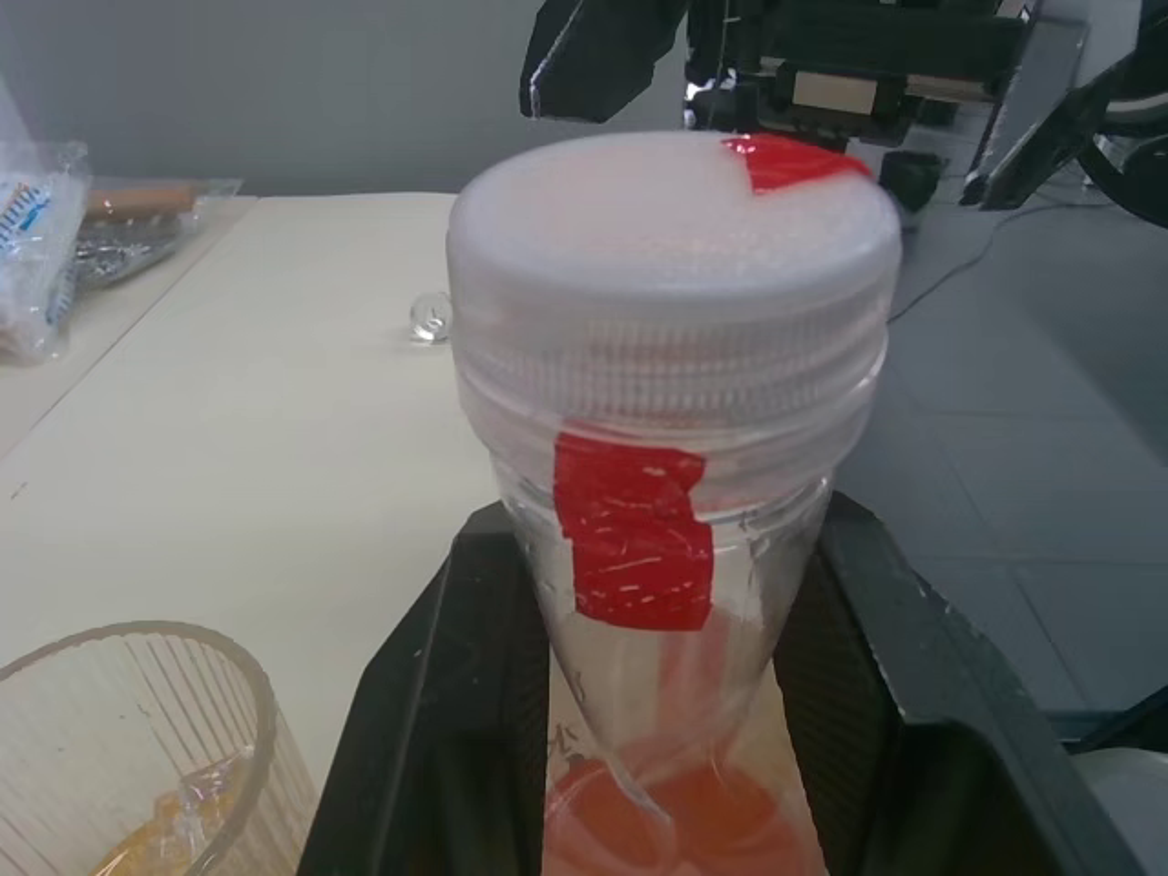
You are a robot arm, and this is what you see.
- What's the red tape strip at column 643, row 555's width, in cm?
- 1.2 cm
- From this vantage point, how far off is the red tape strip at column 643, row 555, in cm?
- 5.9 cm
